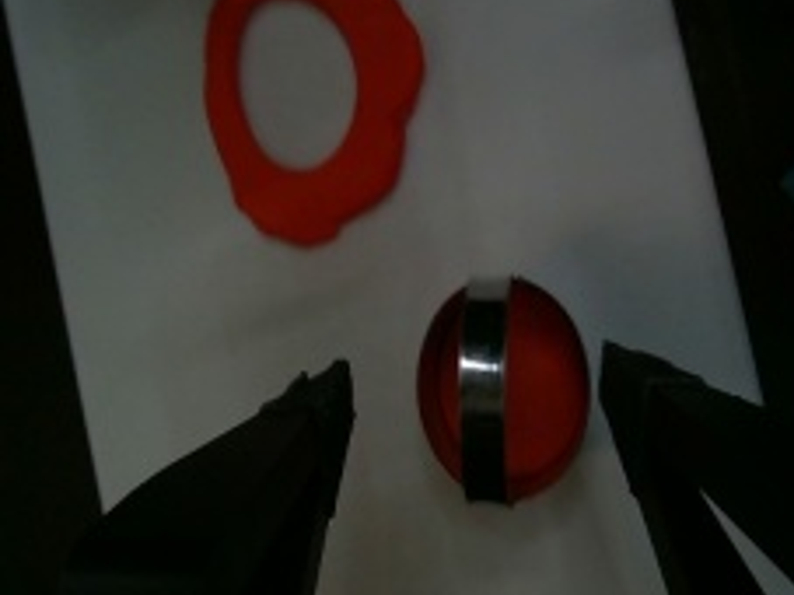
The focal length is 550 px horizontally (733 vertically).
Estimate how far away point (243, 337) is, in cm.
22.7
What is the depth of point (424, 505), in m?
0.21
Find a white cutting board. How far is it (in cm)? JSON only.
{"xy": [554, 138], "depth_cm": 20.0}
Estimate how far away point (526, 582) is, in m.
0.21
